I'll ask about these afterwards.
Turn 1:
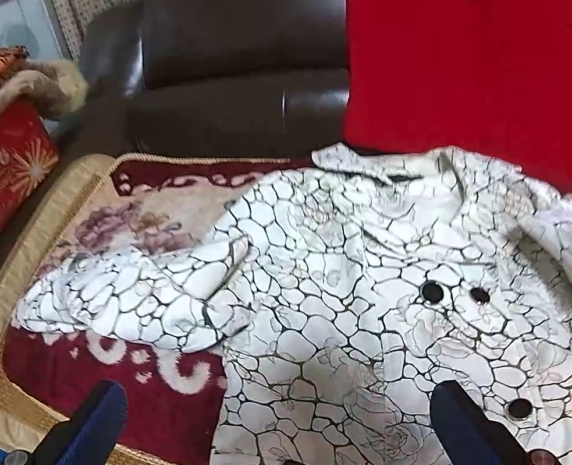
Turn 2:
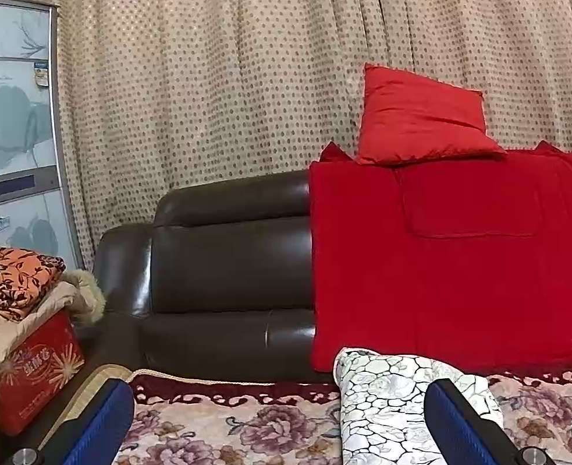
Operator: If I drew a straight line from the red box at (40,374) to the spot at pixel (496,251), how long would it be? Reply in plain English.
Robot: Estimated: 106.4 cm.
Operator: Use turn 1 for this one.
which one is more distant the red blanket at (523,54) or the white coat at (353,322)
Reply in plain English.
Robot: the red blanket
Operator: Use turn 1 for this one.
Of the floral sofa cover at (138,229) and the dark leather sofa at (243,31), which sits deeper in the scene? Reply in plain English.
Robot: It's the dark leather sofa.
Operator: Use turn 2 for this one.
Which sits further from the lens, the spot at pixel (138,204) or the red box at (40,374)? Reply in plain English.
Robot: It would be the spot at pixel (138,204).
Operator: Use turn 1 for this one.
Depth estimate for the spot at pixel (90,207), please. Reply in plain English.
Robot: The camera is 59.4 cm from the spot at pixel (90,207).
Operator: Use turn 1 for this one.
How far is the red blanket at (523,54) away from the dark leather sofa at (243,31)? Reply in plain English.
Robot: They're about 51.2 cm apart.
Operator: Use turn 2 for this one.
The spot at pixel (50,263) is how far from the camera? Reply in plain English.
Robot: Looks like 68.4 cm.
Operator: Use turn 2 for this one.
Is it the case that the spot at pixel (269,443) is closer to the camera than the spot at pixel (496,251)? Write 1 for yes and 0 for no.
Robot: 1
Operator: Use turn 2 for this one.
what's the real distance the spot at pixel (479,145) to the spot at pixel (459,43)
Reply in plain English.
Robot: About 47.1 cm.
